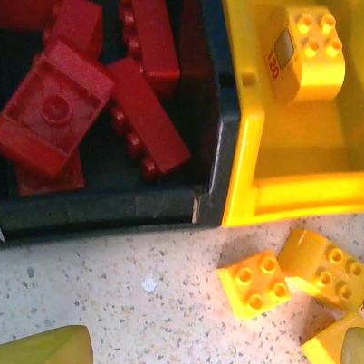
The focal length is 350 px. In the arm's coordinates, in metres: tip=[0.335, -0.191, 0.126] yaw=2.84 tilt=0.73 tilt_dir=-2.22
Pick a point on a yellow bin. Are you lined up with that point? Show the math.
Yellow bin: at (329, 185)
Spot straight below the gripper: (156, 316)
Offset right in the picture ≈ 0.087 m
Offset up in the picture ≈ 0.072 m
Picture right, in the arm's axes = (cos(yaw), sin(yaw)) = (cos(2.84), sin(2.84)) = (-0.955, 0.297)
Picture up, in the arm's axes = (-sin(yaw), cos(yaw)) = (-0.297, -0.955)
Move = offset right · picture right + offset up · picture up = 0.087 · (-0.955, 0.297) + 0.072 · (-0.297, -0.955) = (-0.104, -0.043) m
New position = tip + move = (0.335, -0.191) + (-0.104, -0.043) = (0.231, -0.234) m
Length of the move = √((-0.104)² + (-0.043)²) = 0.113 m
Lined up (within 0.02 m)? 0.113 ≥ 0.02, so no
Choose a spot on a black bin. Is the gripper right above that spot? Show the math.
Black bin: at (94, 212)
Spot straight below the gripper: (156, 316)
Offset right in the picture ≈ -0.036 m
Offset up in the picture ≈ 0.049 m
Picture right, in the arm's axes = (cos(yaw), sin(yaw)) = (cos(2.84), sin(2.84)) = (-0.955, 0.297)
Picture up, in the arm's axes = (-sin(yaw), cos(yaw)) = (-0.297, -0.955)
Move = offset right · picture right + offset up · picture up = -0.036 · (-0.955, 0.297) + 0.049 · (-0.297, -0.955) = (0.020, -0.057) m
New position = tip + move = (0.335, -0.191) + (0.020, -0.057) = (0.355, -0.248) m
Length of the move = √(0.020² + (-0.057)²) = 0.060 m
Lined up (within 0.02 m)? 0.060 ≥ 0.02, so no
